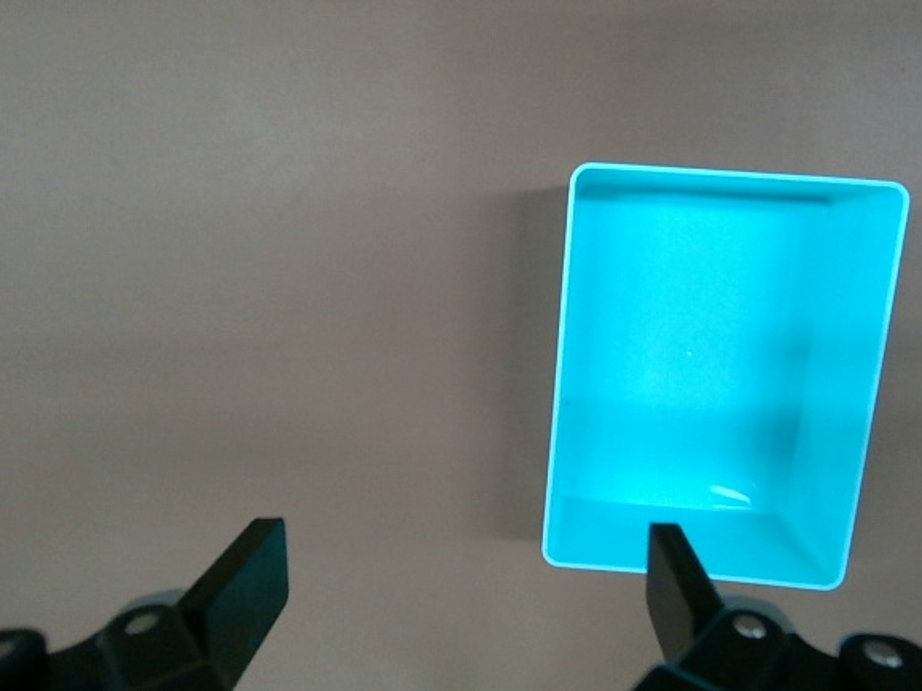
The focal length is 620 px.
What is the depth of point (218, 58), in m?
0.54
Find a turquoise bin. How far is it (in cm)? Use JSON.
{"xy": [726, 308], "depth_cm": 54.8}
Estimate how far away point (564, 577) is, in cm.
60.5
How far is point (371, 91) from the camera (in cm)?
53.8
